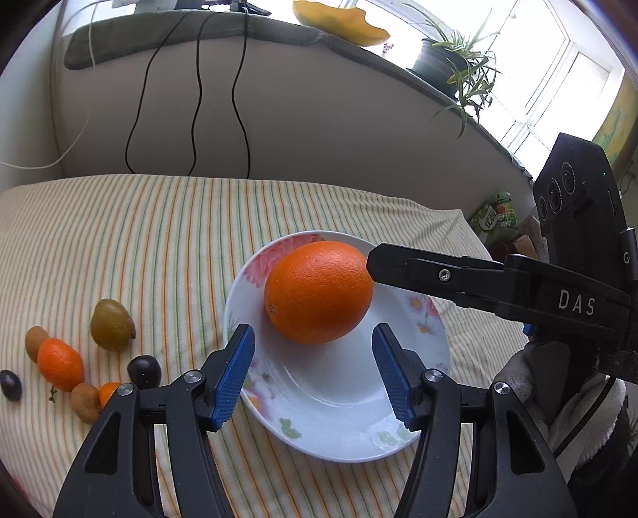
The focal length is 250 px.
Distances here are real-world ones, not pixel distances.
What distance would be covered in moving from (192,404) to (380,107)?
0.487 m

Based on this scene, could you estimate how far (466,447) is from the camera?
0.153 metres

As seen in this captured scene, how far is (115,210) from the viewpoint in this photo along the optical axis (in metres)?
0.174

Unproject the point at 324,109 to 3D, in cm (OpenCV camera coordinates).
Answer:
(1.9, -26.6, 36.2)

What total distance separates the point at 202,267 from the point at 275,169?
33.0 centimetres

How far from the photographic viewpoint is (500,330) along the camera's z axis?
0.908ft

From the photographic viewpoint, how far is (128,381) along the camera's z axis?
4.40 inches

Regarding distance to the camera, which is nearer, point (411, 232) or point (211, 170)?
point (411, 232)

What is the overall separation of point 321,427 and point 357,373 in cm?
5.6

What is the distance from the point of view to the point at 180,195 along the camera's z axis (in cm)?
21.5

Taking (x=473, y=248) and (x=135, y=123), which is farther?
(x=473, y=248)

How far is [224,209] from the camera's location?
0.226 meters

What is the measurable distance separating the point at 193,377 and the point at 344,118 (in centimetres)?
44.6

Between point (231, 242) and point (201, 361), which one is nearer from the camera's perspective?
point (201, 361)

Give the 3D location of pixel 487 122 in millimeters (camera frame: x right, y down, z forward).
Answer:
(1259, -1032, 1219)

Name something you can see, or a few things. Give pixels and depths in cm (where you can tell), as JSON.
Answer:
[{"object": "striped cloth", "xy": [160, 247], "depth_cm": 17.7}, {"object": "orange", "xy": [318, 292], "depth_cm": 13.5}, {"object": "potted plant", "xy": [443, 64]}, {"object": "small mandarin", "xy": [60, 363]}, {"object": "green-brown fruit", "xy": [111, 324], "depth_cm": 10.8}]

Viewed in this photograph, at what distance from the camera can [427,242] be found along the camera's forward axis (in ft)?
1.057

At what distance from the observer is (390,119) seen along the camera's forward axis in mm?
402
